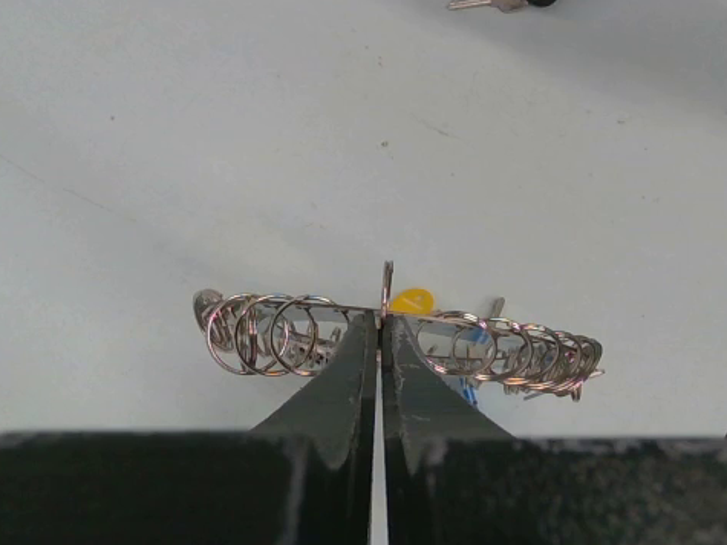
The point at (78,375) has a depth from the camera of 34.9 cm.
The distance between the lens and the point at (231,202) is 36.8 cm.
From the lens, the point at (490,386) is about 32.3 cm away.
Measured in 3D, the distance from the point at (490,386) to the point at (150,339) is 19.5 cm.
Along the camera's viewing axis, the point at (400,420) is 8.6 cm out.
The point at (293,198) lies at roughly 36.4 cm from the camera.
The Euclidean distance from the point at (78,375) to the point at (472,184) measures 25.4 cm.
